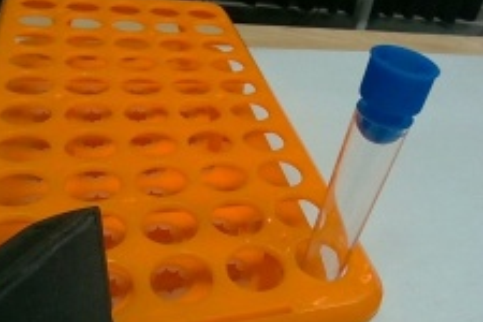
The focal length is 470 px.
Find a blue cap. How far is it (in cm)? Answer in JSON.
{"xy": [400, 74], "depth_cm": 10.3}
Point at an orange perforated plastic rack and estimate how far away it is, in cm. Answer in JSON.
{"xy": [129, 119], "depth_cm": 20.1}
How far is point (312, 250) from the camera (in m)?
0.148
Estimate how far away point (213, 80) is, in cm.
22.9
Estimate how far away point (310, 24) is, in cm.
210.8
